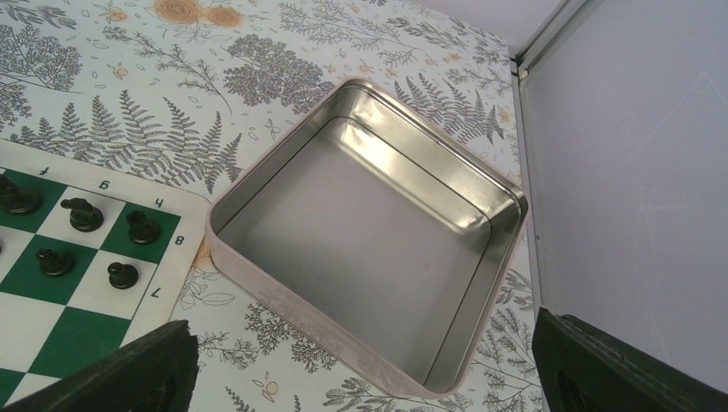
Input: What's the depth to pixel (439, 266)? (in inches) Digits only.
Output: 12.2
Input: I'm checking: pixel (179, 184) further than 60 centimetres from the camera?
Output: No
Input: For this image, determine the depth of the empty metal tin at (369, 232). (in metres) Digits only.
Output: 0.305
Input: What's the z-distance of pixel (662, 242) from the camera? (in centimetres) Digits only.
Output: 28.2
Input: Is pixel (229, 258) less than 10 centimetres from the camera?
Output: No
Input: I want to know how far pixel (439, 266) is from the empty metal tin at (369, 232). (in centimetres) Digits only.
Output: 6.7
